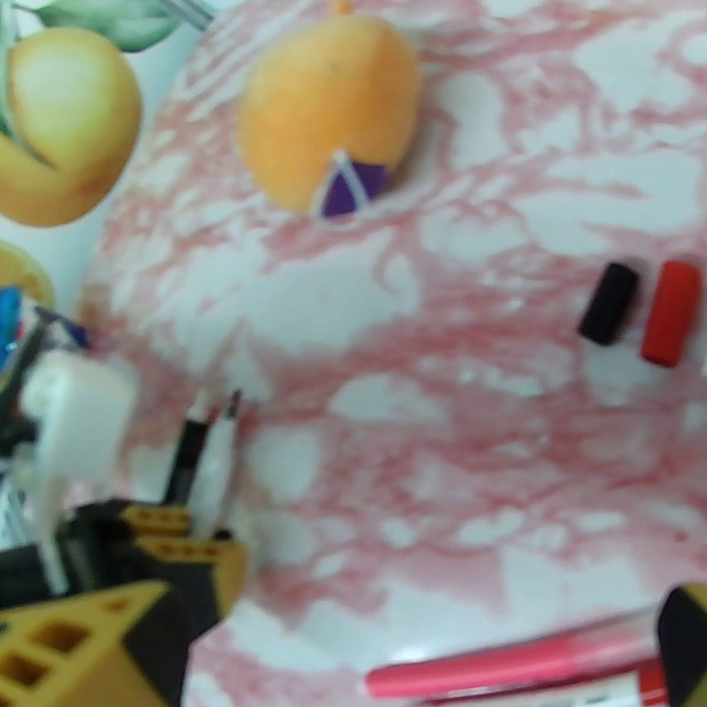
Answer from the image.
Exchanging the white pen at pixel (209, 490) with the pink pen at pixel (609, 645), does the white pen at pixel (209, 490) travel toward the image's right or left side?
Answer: right
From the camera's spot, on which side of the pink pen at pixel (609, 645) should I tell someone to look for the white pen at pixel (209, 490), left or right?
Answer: left
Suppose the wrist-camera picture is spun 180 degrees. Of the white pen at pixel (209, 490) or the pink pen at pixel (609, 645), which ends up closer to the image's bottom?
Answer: the white pen
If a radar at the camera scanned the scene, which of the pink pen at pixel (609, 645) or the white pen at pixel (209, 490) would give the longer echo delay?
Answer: the white pen
